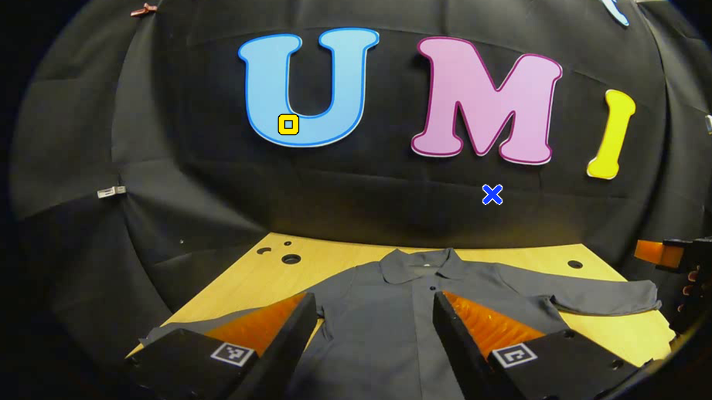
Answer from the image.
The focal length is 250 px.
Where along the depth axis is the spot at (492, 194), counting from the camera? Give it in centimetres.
51.6 centimeters.
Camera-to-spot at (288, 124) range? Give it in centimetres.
50.6 centimeters.
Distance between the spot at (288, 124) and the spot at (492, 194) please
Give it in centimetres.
49.8 centimeters.
